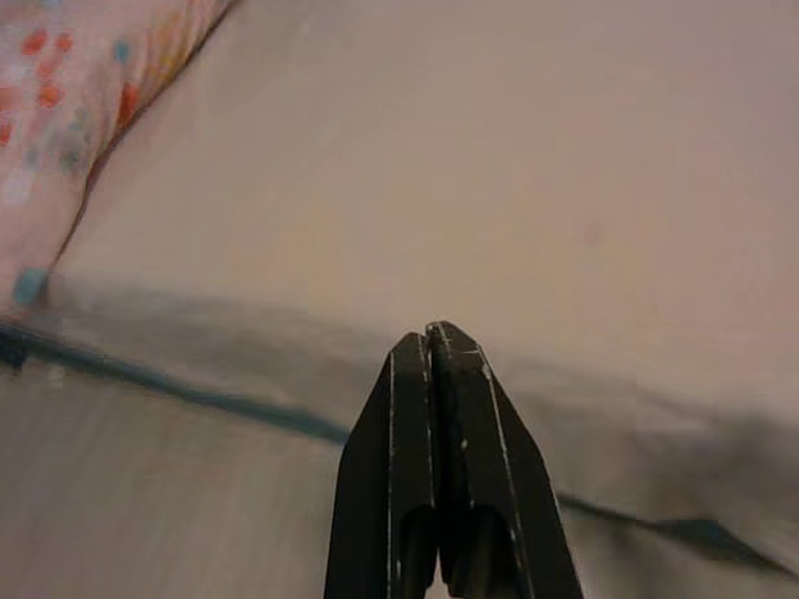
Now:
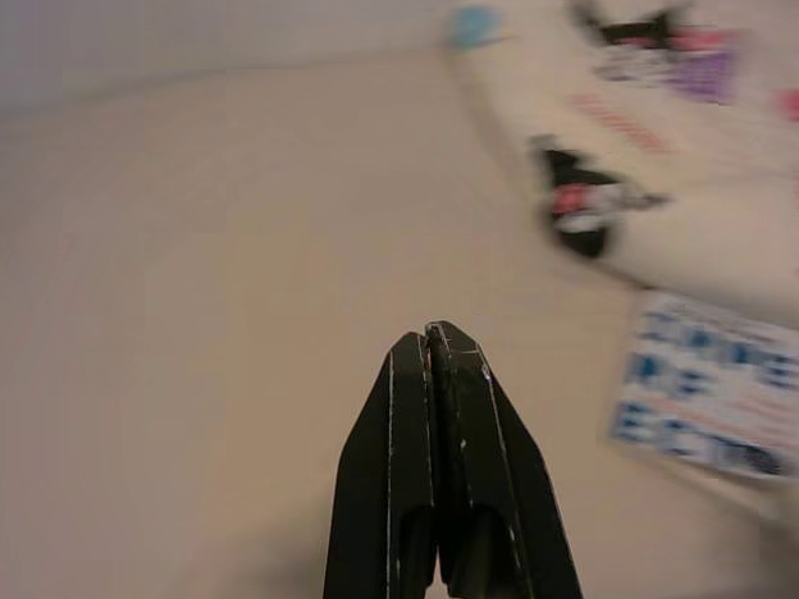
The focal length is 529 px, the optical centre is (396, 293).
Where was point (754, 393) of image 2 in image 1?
out of view
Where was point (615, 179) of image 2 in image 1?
out of view
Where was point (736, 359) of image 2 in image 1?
out of view
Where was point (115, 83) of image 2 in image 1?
out of view
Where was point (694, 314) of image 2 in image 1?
out of view
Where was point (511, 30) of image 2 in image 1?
out of view
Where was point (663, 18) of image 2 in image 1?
out of view
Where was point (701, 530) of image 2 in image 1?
out of view
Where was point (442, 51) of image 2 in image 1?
out of view
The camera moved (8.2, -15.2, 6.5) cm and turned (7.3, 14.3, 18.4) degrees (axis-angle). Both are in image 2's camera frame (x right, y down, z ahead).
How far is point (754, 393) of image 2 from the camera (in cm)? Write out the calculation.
In image 1: out of view, so can't triangulate
Depth: about 43.8 cm
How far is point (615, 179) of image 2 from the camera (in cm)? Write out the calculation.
In image 1: out of view, so can't triangulate
Depth: about 54.5 cm
